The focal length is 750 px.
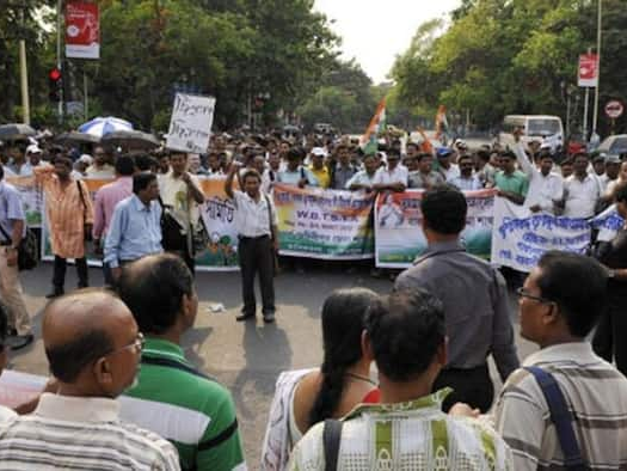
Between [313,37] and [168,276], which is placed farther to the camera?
[313,37]

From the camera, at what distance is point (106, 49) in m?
34.1

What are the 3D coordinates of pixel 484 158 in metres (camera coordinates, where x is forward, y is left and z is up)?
(11.57, -2.64, 1.19)

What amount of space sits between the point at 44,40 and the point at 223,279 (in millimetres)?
24897

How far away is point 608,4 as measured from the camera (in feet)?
130

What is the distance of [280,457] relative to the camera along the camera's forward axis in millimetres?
2515

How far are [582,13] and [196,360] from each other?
38469 millimetres

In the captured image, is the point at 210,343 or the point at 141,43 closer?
the point at 210,343

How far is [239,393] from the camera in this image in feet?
19.4

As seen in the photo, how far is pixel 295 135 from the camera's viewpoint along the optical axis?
46.5m

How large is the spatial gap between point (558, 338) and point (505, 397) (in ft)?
1.08

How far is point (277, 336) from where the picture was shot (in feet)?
24.5

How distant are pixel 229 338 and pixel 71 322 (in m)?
5.58

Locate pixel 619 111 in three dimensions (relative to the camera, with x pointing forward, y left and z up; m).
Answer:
(31.70, -12.99, 5.25)

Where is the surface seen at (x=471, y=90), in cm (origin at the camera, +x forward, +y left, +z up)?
(4494, -947, 872)

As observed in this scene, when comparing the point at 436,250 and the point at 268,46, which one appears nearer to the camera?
the point at 436,250

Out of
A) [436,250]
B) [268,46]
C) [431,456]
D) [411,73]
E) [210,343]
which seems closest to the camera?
[431,456]

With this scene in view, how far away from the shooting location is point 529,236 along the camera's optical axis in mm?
9036

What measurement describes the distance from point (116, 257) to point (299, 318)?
7.61 feet

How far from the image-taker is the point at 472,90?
44.9m

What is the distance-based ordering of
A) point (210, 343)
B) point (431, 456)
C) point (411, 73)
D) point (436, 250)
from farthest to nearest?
1. point (411, 73)
2. point (210, 343)
3. point (436, 250)
4. point (431, 456)

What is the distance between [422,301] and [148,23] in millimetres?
35622

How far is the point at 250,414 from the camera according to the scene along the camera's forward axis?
217 inches
